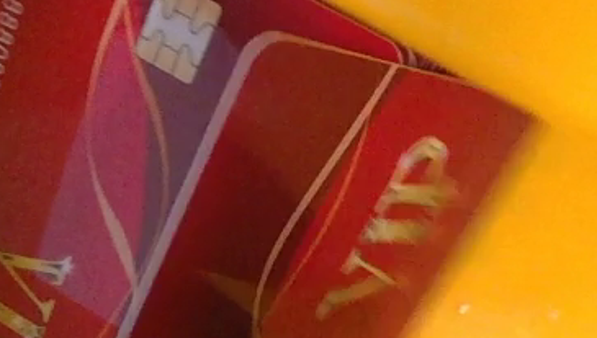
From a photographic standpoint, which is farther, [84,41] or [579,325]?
[579,325]

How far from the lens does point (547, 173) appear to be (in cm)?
10.9

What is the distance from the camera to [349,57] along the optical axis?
79 millimetres

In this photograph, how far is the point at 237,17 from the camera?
0.273ft

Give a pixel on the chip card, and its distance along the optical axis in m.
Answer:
[44,191], 0.102 m

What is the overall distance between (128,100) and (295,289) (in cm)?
3.3

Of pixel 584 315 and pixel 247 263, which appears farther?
pixel 584 315

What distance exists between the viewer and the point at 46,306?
0.108 metres

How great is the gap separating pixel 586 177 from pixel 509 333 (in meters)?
0.030

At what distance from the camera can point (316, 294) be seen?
0.098 metres

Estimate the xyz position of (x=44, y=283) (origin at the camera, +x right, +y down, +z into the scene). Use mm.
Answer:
(-37, 17, 107)

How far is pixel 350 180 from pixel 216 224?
19 millimetres

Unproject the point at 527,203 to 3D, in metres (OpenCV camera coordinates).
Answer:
(0.036, 0.005, 0.111)

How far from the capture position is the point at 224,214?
0.263 ft

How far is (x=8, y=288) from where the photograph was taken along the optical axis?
0.109 metres

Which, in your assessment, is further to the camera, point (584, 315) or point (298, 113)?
point (584, 315)

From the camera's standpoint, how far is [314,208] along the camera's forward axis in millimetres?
89
